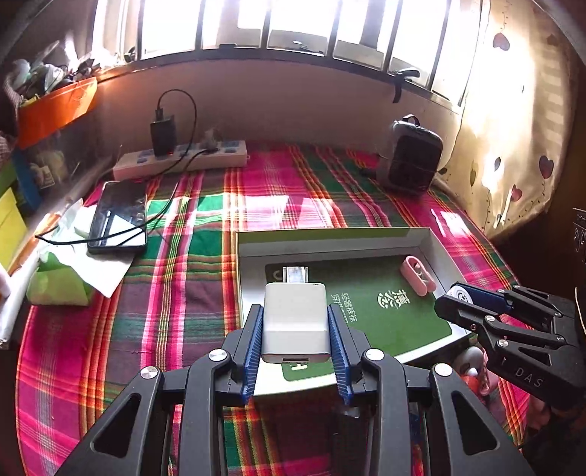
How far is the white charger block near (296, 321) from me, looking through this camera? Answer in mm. roughly 106 mm
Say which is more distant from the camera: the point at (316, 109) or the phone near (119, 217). the point at (316, 109)
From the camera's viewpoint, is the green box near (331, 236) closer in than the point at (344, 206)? yep
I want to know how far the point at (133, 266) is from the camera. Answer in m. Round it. roughly 0.21 m
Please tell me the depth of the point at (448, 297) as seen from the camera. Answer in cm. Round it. roughly 14 cm
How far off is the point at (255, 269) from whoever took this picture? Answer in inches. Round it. roughly 9 in
